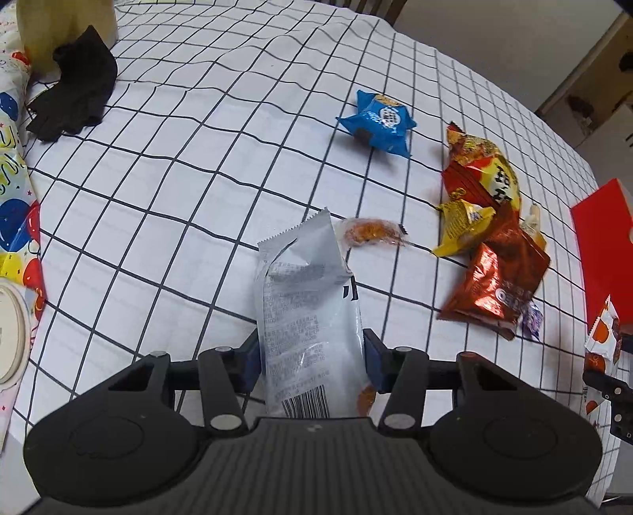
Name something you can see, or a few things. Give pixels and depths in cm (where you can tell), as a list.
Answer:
- red box [601,242]
- silver snack pack [309,309]: 13.1 cm
- table [178,178]: 20.3 cm

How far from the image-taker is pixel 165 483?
3.8cm

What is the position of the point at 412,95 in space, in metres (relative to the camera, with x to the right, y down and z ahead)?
(0.123, -0.208, 0.309)

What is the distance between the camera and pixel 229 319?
179mm

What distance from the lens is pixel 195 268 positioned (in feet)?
0.605

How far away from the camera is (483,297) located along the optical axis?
0.192m

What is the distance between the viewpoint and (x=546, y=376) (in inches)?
8.48

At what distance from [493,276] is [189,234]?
8.75 inches

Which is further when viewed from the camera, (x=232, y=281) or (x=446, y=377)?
(x=232, y=281)

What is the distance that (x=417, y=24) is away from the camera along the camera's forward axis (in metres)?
0.781

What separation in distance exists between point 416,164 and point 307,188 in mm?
117

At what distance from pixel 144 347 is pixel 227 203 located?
115 mm

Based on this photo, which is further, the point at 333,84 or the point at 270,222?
the point at 333,84

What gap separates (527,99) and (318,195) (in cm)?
133.4

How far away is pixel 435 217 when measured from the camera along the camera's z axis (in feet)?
0.802

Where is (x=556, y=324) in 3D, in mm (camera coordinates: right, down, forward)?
(271, 67, 241)

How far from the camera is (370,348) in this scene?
0.120 m

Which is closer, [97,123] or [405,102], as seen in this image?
[97,123]
